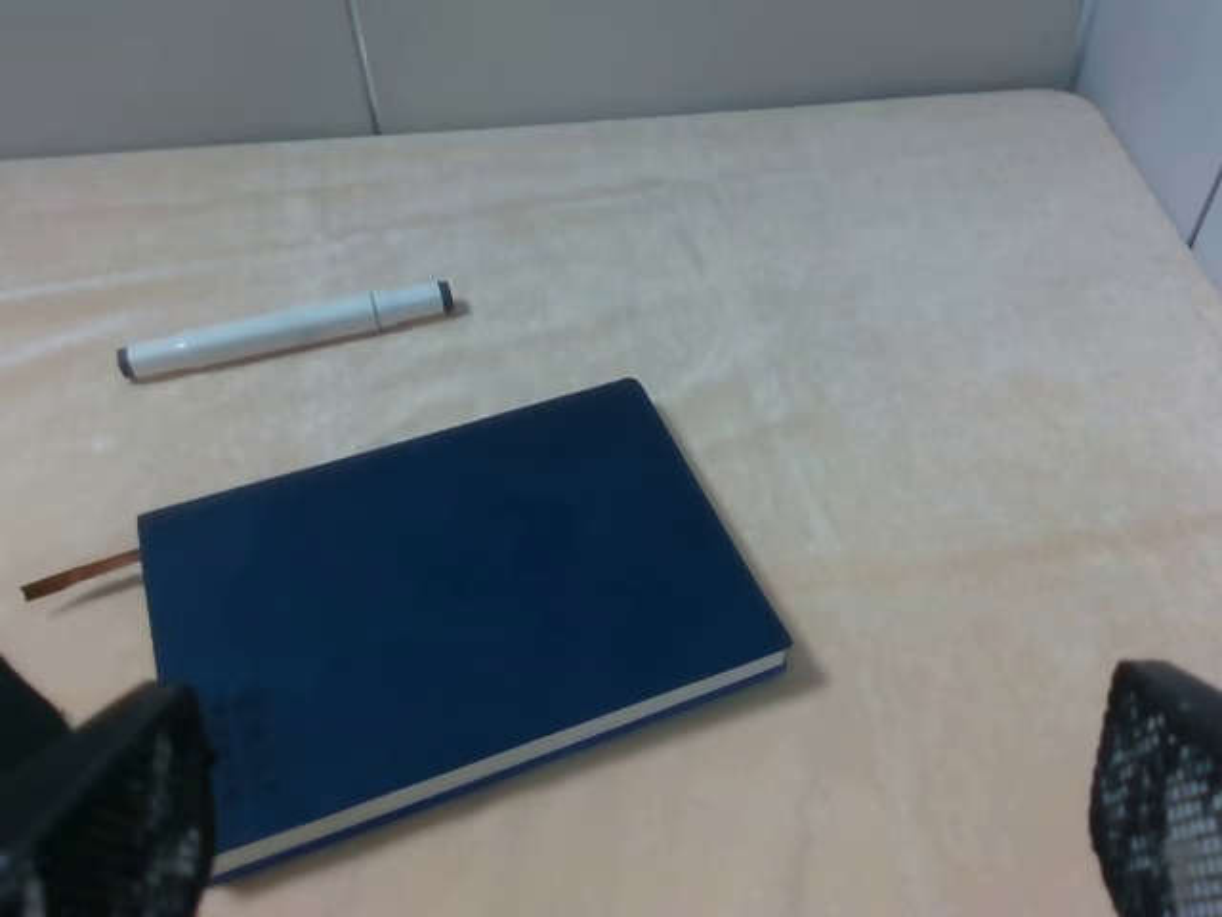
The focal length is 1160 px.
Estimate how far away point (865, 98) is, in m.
0.662
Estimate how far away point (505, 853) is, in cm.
37.7
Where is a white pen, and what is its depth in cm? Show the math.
Location: (363, 314)
Endpoints: (118, 364), (451, 295)
Size in pixels = sqrt((451 - 118)^2 + (364 - 295)^2) = 340 px
Physical size: about 14.7 cm
Distance from the camera = focal length * physical size / size in pixels = 1160 * 14.7 / 340 = 50.2 cm
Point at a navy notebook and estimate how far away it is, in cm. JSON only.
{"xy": [409, 621], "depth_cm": 41.4}
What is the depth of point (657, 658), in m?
0.402
